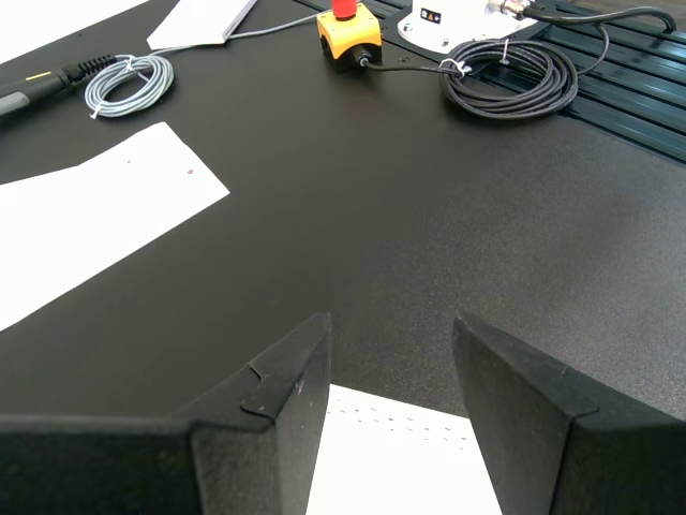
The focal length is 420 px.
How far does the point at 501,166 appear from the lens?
17.49 inches

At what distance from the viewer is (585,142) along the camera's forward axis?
45.1 cm

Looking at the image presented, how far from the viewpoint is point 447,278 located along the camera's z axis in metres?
0.37

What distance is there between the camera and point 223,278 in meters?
0.40

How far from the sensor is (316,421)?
8.5 centimetres

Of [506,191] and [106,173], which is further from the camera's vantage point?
[106,173]

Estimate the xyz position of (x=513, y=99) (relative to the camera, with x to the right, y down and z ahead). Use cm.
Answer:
(18.3, -18.2, 47.4)

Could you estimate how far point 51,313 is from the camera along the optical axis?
40.3 centimetres

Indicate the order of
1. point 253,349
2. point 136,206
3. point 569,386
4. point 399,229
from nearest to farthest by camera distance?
point 569,386 < point 253,349 < point 399,229 < point 136,206

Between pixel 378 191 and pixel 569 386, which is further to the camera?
pixel 378 191

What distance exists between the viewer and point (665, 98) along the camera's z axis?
481 millimetres

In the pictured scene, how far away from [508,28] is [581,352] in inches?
18.41

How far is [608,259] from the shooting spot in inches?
14.16

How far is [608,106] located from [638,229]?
0.20 m

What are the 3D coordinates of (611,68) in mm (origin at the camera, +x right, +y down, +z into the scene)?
(331, -244, 531)

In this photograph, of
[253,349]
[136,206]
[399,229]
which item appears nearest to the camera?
[253,349]

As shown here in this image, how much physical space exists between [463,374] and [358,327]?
0.26 m

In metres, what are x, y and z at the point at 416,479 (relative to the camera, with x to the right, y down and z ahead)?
(0.042, 0.147, 0.277)

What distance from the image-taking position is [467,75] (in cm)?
54.8

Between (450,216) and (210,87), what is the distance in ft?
1.41

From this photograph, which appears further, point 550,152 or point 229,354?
point 550,152

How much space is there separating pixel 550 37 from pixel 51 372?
28.48 inches

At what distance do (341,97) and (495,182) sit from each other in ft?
0.82
